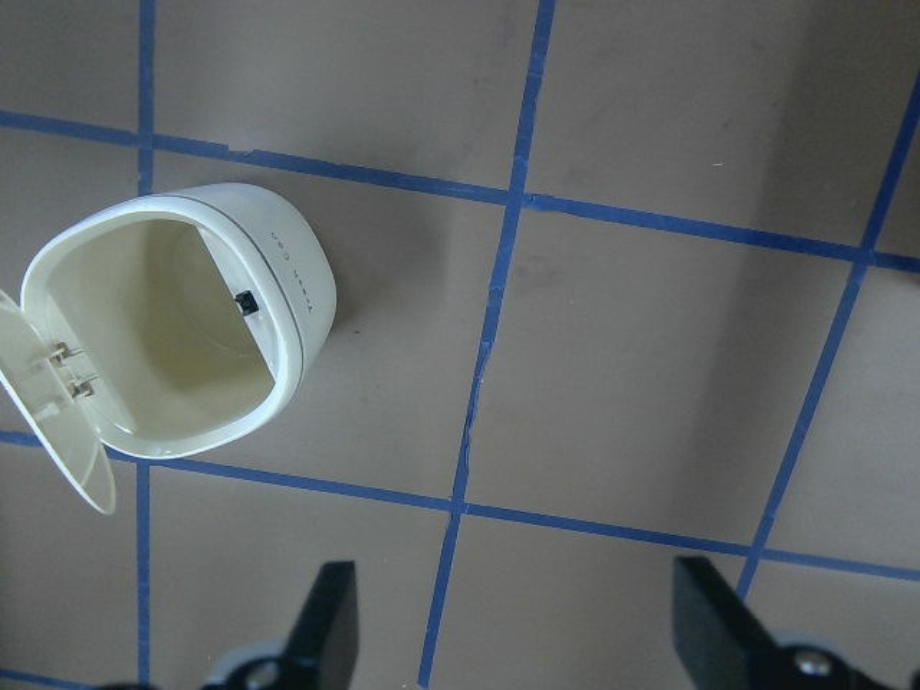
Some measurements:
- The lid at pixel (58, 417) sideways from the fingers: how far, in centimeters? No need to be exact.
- 21 cm left
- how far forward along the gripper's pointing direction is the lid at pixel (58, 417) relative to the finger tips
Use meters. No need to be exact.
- 0.16 m
